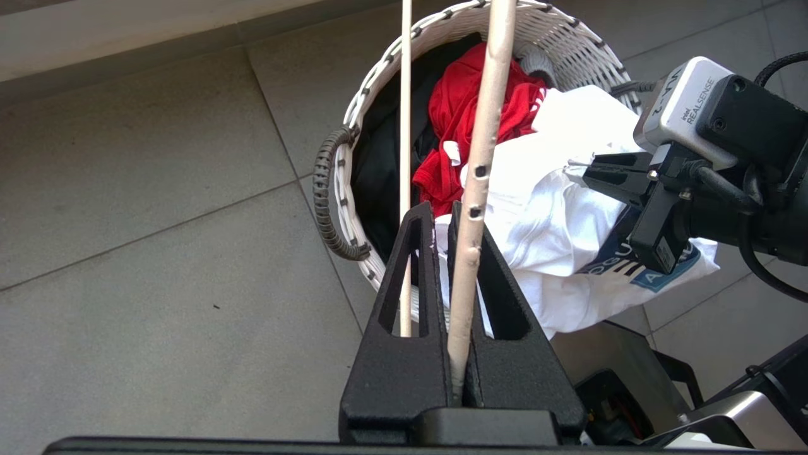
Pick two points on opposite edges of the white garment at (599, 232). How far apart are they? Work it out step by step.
True span ~ 23.6 cm
Opposite edges: (536, 115), (639, 304)
Apparent span = sqrt((639 - 536)**2 + (304 - 115)**2) = 215 px
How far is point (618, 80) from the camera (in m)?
0.472
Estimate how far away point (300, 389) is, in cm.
71.7
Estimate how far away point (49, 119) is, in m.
0.596
